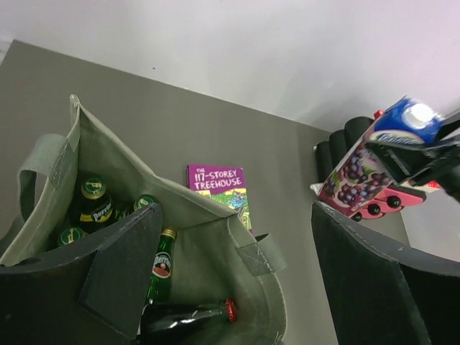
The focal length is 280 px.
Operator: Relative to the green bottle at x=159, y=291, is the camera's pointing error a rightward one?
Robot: Yes.
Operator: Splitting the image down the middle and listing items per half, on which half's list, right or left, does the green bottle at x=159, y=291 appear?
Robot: Left.
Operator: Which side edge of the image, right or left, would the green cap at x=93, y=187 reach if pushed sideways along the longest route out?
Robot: Right.
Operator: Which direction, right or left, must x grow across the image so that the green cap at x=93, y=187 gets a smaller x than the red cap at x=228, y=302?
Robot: Right.
